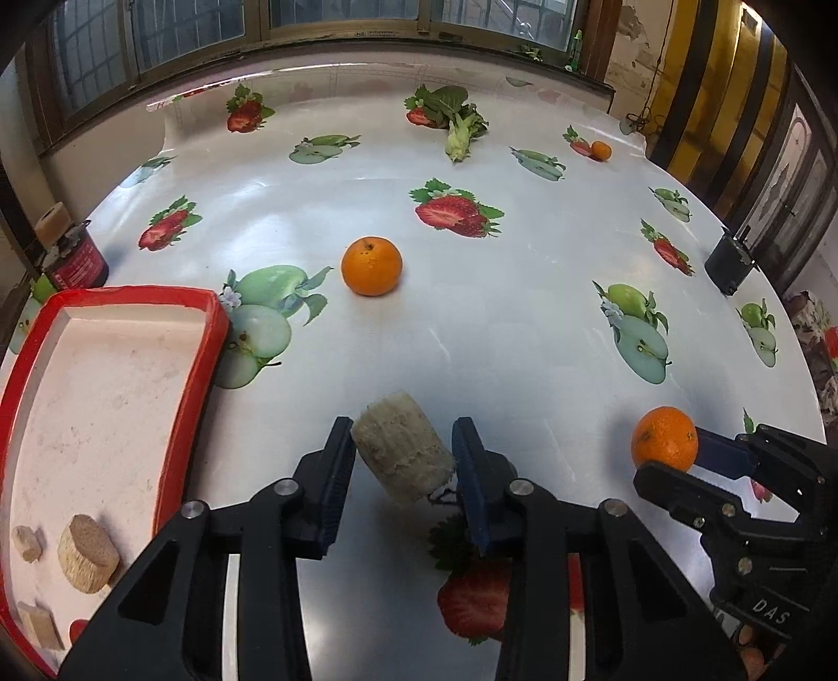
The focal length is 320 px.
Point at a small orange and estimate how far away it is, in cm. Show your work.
Position in the image: (371, 265)
Edges: (341, 266), (402, 266)
Apparent size = 402 − 341 = 61 px
True size ≈ 3.5 cm
Distance from the camera = focal length × true size / apparent size = 320 × 3.5 / 61 = 18.4 cm
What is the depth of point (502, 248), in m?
0.23
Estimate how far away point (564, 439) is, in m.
0.15
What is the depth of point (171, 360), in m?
0.16
